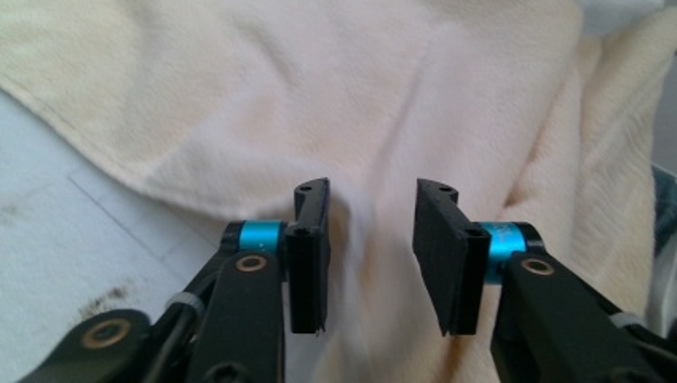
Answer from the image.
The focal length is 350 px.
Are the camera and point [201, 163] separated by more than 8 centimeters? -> Yep.
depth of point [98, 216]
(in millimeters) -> 164 millimeters.
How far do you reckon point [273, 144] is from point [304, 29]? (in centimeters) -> 10.8 centimeters.
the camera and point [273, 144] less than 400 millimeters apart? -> Yep.
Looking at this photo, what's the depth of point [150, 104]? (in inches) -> 8.1 inches.
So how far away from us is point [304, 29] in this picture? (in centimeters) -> 24.7 centimeters.
